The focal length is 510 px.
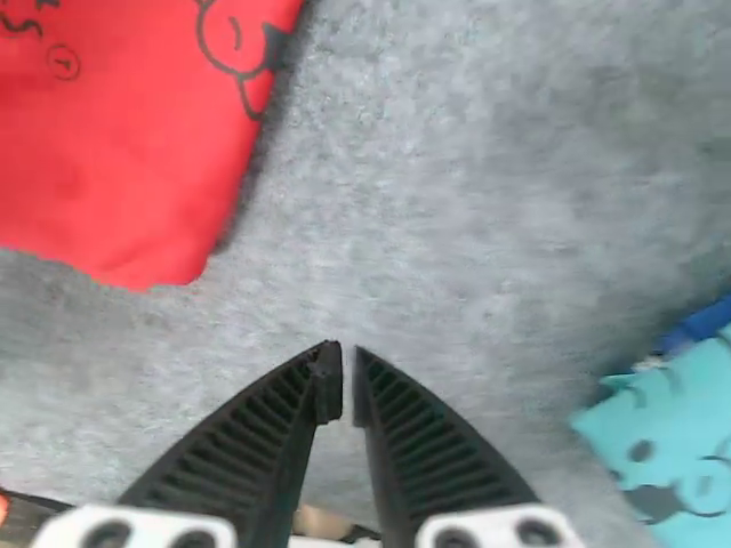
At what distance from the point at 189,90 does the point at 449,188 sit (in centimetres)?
10.3

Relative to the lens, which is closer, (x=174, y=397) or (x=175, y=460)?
(x=175, y=460)

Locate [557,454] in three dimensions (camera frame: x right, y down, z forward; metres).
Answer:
(0.091, 0.091, 0.261)

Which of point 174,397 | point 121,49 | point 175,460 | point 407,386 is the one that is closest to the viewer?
point 175,460

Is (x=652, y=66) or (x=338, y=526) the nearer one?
(x=652, y=66)

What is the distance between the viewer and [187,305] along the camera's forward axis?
0.230m

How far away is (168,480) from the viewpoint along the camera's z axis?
0.084 m

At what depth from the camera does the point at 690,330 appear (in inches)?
8.75

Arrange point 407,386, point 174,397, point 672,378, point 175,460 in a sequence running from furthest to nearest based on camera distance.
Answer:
point 174,397 → point 672,378 → point 407,386 → point 175,460

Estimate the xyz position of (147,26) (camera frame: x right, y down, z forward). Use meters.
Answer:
(-0.076, -0.082, 0.170)

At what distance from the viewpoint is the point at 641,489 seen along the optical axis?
211mm

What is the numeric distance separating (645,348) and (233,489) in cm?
21.2

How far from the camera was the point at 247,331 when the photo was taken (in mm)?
236

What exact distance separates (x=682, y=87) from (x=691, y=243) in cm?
6.4

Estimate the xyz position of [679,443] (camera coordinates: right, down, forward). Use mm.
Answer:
(119, 66, 203)

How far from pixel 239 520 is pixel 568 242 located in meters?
0.179

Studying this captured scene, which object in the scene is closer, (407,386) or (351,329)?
(407,386)

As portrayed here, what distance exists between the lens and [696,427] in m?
0.200

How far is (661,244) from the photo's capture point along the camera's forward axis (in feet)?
0.714

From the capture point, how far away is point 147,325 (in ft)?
0.768

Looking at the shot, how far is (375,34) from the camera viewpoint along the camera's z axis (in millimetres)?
189

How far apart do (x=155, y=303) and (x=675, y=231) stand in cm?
22.5

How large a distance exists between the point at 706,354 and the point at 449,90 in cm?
14.2
